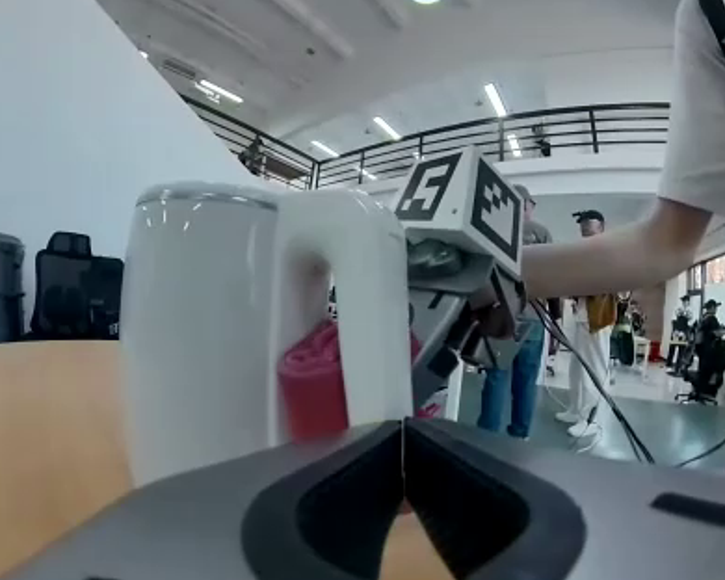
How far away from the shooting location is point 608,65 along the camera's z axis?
2.714 meters

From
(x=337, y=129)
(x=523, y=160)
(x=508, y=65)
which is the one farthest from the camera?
(x=337, y=129)

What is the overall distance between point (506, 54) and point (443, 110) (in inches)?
93.71

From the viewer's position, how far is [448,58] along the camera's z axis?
4.490 meters

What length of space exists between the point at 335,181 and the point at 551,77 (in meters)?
5.159

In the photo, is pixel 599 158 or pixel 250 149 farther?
pixel 250 149

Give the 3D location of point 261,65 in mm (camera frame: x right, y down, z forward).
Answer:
(-2741, -5620, 5918)

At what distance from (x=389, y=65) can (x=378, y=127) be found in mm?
2060

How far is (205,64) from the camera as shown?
5658mm

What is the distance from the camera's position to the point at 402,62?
5.038 meters

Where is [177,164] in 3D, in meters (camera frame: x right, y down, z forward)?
(-1.994, -1.301, 2.628)

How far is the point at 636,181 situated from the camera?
7.560ft

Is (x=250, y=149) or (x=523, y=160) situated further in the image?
(x=250, y=149)

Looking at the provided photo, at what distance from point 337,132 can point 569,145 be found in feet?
21.181

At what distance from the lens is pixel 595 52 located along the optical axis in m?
2.835

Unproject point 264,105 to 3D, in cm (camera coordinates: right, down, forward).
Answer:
(-307.9, -551.6, 748.6)

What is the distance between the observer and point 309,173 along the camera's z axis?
6.475 metres

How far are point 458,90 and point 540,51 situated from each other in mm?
2130

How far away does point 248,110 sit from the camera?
7.419 m

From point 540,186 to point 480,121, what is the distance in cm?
168.3

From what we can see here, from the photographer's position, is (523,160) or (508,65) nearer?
(523,160)

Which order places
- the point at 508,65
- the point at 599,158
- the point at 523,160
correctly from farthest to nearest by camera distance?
1. the point at 508,65
2. the point at 523,160
3. the point at 599,158

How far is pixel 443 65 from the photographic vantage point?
4617 millimetres
